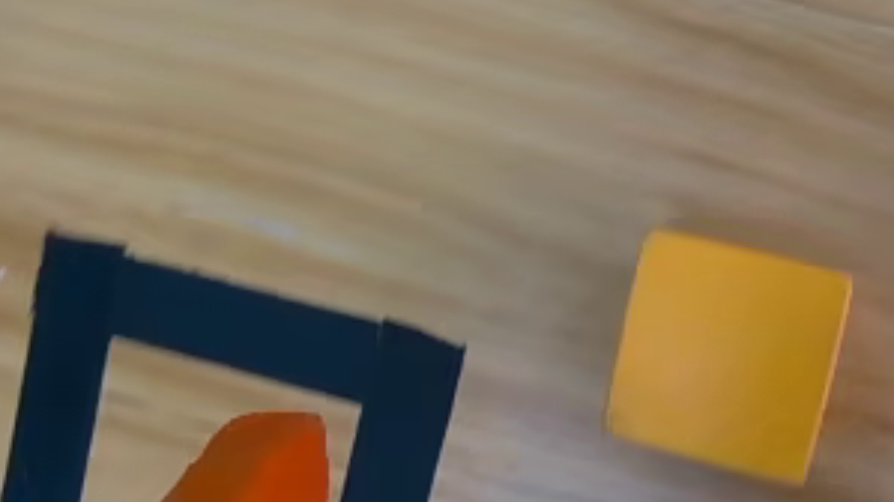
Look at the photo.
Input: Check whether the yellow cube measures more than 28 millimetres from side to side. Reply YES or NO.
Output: YES
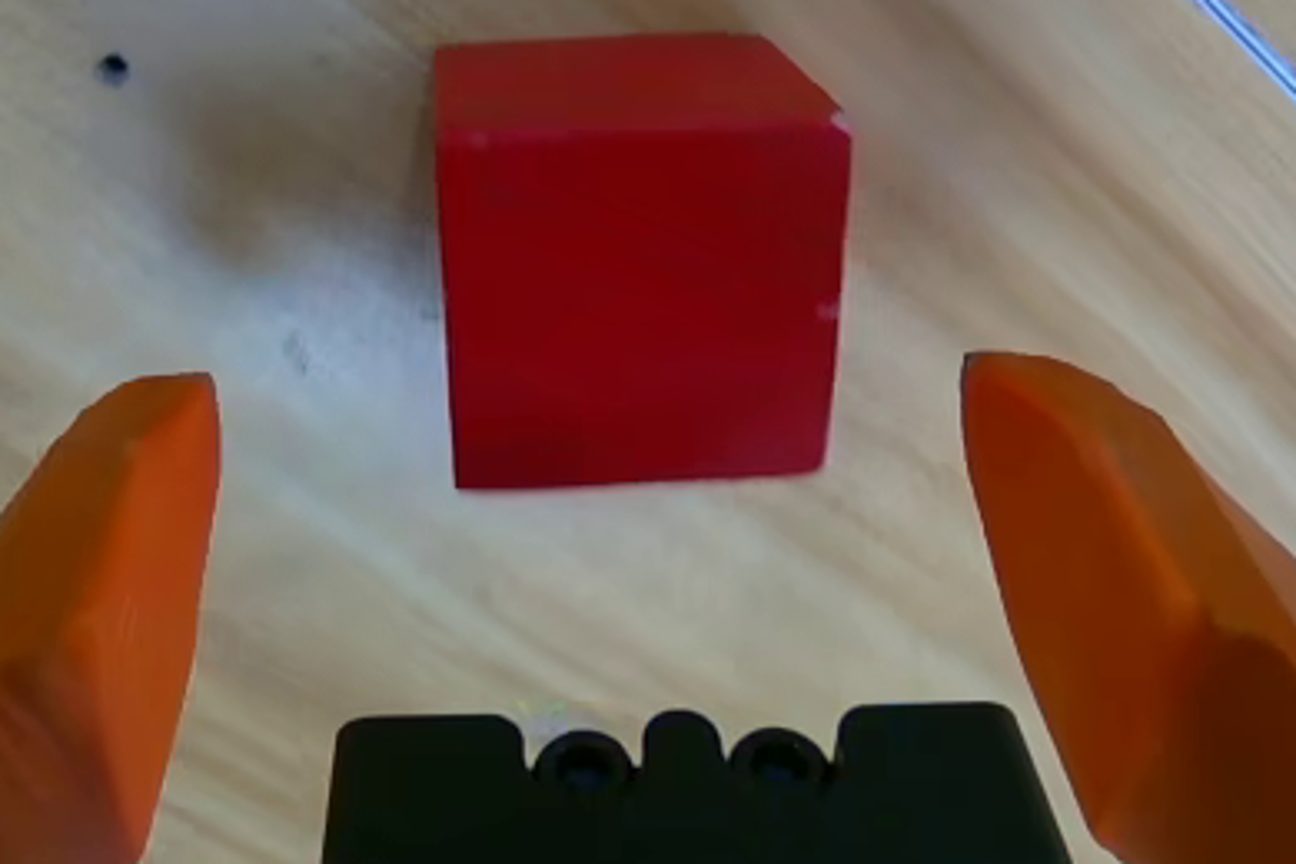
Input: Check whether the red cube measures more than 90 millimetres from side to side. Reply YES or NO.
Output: NO
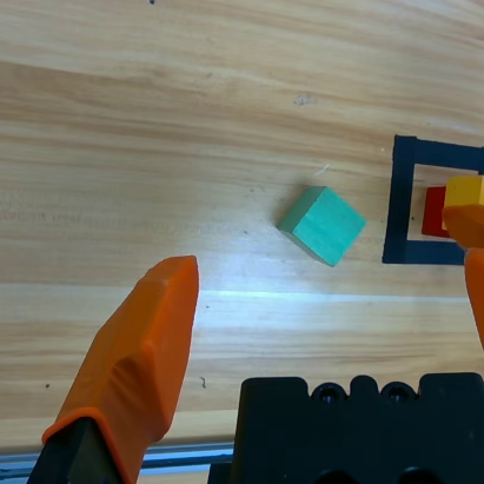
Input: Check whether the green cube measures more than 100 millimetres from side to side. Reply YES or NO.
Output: NO
